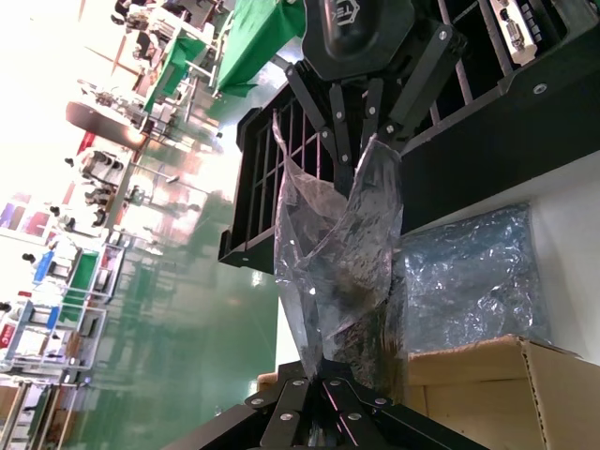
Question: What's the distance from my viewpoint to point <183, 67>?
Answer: 5.156 meters

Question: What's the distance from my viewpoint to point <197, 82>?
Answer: 5.915 meters

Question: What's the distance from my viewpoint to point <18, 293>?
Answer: 5.903 meters

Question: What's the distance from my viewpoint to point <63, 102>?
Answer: 6.278 meters

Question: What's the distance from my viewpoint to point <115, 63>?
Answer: 6.458 meters

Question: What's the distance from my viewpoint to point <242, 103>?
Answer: 4.206 meters

